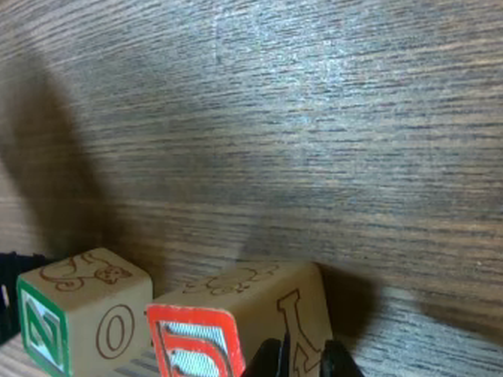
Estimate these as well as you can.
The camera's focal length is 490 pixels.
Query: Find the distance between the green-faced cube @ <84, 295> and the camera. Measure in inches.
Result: 5.7 in
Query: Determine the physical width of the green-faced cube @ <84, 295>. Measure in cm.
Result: 4.4 cm
